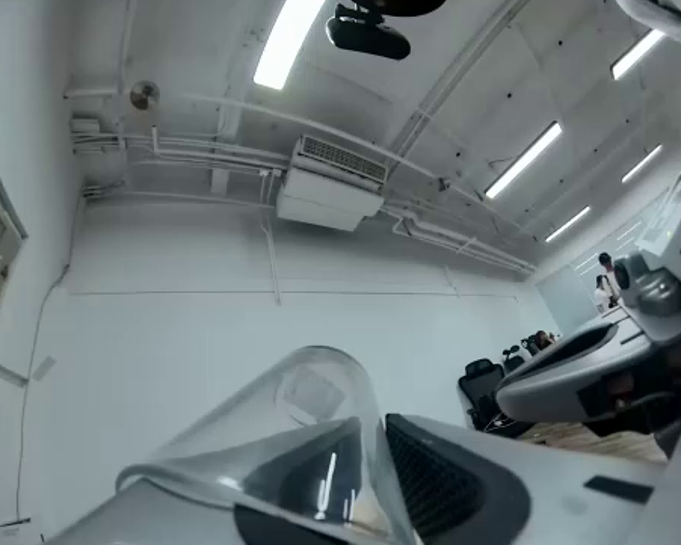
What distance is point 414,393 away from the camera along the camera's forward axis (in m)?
1.782

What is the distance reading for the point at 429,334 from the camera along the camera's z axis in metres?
2.267

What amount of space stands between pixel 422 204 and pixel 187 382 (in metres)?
2.879

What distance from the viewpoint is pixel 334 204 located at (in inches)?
84.44

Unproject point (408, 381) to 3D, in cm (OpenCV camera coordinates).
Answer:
(60.3, 97.6, 183.2)

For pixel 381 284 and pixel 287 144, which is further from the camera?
pixel 381 284

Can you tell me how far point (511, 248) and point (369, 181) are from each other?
3.951 meters

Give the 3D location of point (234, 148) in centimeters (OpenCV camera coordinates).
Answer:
(-86.0, -101.2, 171.6)

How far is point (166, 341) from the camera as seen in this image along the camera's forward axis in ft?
4.201

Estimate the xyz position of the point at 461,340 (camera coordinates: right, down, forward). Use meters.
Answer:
(1.467, 0.807, 2.440)

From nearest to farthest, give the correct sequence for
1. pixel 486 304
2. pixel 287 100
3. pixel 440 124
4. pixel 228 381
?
pixel 228 381 < pixel 287 100 < pixel 440 124 < pixel 486 304

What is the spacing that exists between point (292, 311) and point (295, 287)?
0.756 feet

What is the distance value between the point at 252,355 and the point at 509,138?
147.83 inches

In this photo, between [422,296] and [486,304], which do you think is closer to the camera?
[422,296]

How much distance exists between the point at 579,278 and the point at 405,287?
442.5 cm

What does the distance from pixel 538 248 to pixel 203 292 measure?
6.252m

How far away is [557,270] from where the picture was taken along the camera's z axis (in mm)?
3813

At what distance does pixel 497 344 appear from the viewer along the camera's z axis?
2740 mm

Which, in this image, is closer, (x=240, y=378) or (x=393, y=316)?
(x=240, y=378)

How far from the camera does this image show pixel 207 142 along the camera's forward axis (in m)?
1.594

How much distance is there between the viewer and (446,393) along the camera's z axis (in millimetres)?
1918

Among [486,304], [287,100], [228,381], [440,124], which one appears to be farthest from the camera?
[486,304]

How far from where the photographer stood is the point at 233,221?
204.2 cm
